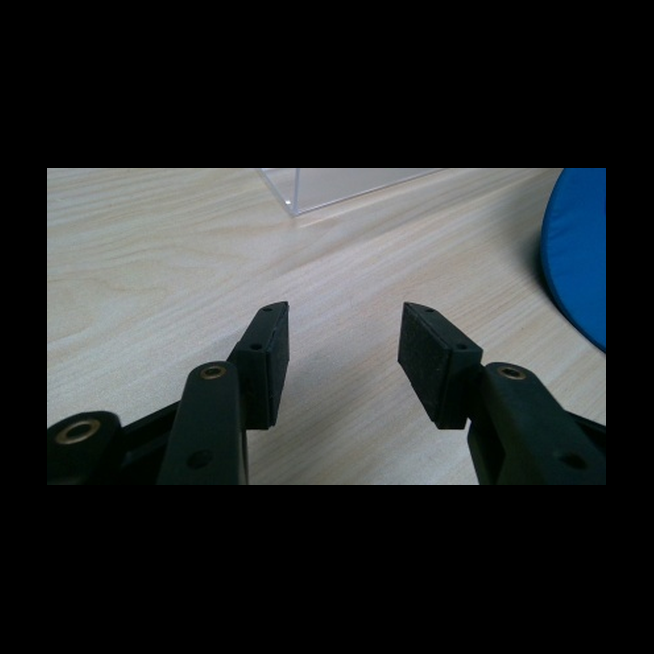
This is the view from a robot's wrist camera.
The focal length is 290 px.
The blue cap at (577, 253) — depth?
6.3 inches
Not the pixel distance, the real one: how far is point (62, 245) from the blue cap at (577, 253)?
10.6 inches
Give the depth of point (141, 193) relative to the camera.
6.2 inches
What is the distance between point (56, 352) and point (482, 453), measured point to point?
6.0 inches
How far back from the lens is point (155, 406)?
4.3 inches
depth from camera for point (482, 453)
2.7 inches
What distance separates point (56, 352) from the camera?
4.4 inches
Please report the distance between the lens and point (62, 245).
5.3 inches
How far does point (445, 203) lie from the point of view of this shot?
7.7 inches
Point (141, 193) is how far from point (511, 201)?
9.6 inches
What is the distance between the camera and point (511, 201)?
8.2 inches
